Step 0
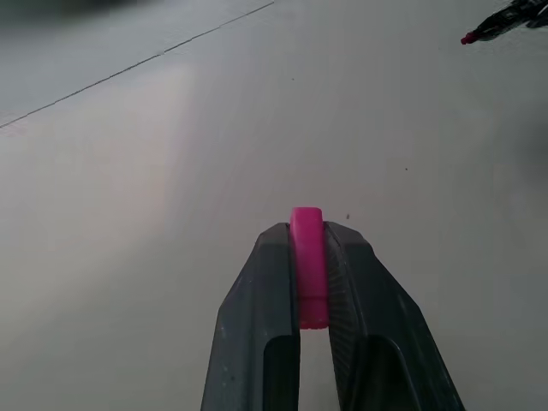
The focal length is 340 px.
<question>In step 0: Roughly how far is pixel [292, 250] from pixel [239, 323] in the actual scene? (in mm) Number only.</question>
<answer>23</answer>
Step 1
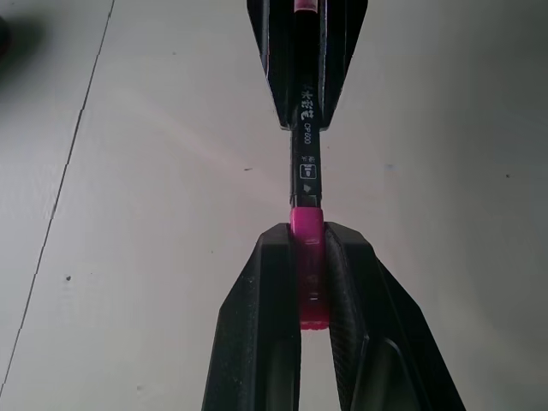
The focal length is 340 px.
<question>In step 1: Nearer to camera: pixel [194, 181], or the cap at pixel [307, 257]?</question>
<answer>cap at pixel [307, 257]</answer>
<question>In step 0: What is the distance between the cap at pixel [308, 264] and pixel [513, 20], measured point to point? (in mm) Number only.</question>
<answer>174</answer>
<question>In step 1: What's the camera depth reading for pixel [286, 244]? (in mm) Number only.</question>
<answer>78</answer>
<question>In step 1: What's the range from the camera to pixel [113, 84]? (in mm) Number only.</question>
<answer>227</answer>
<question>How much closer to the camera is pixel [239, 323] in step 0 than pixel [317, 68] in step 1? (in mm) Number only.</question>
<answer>40</answer>
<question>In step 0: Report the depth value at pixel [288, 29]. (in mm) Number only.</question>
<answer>217</answer>
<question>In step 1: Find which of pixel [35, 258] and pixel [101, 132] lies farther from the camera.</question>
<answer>pixel [101, 132]</answer>
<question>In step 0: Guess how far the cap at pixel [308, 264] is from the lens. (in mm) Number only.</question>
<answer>85</answer>
